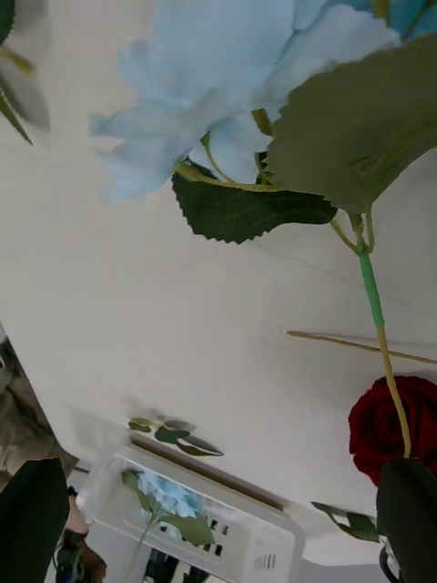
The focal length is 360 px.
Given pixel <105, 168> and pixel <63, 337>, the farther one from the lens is pixel <63, 337>.
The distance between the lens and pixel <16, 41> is 18.8 cm.
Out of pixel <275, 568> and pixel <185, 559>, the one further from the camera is pixel <185, 559>.
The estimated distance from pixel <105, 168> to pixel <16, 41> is 7.6 cm.
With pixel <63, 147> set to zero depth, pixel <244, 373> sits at 12.1 cm.
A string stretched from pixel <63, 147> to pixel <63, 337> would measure 26.7 cm.
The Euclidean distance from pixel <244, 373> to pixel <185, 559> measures 60.9 cm.
